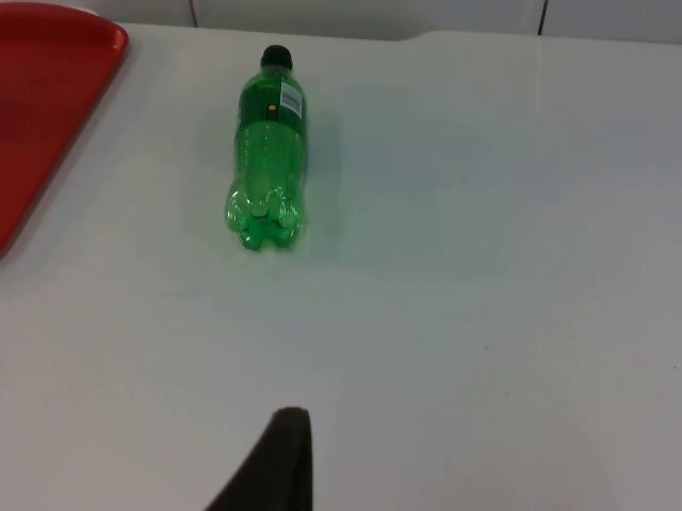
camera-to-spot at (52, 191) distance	22.7 inches
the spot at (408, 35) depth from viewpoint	29.4 inches
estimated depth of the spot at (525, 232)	20.7 inches
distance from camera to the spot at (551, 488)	15.3 inches
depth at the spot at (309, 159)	23.4 inches
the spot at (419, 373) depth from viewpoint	17.5 inches
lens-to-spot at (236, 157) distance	21.2 inches
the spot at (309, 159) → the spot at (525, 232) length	8.0 inches
